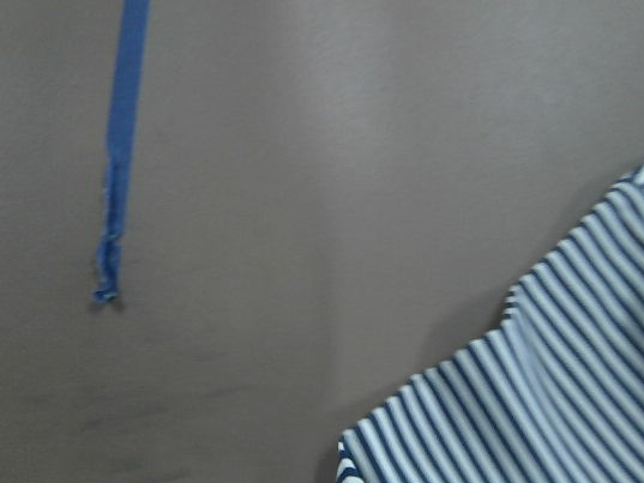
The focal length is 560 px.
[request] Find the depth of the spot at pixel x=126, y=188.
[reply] Approximately 0.202 m.
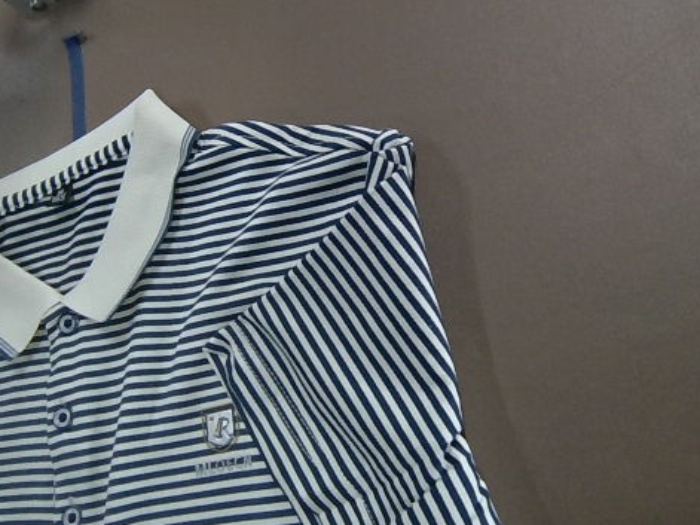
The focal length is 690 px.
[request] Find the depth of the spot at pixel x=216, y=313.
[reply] Approximately 0.345 m.
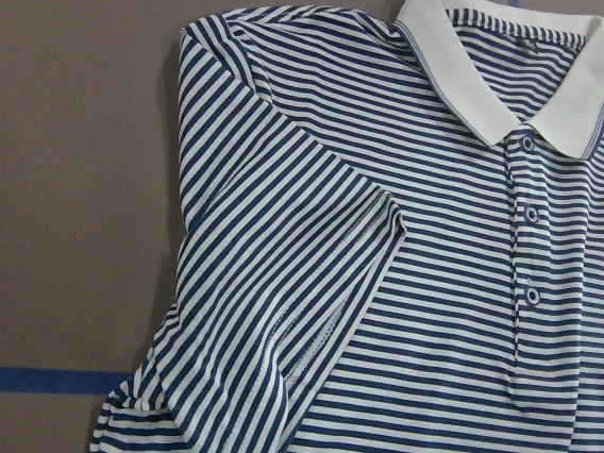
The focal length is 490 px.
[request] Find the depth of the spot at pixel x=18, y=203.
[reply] Approximately 0.228 m.
